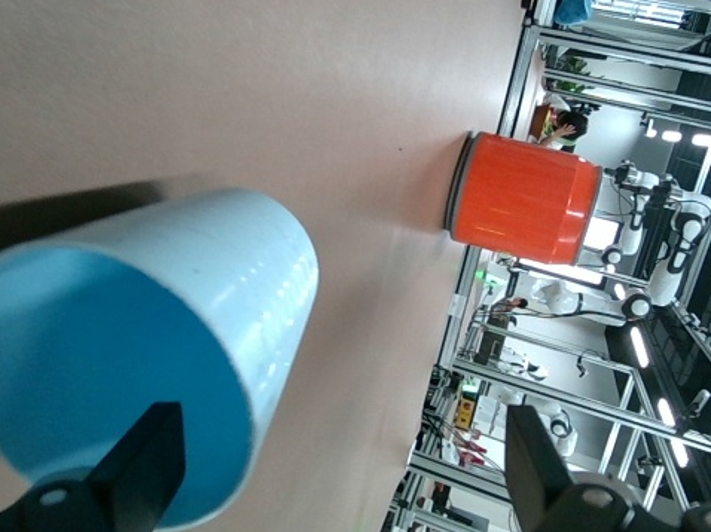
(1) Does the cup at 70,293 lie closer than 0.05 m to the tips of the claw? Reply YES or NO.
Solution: NO
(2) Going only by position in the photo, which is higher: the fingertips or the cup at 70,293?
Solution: the cup at 70,293
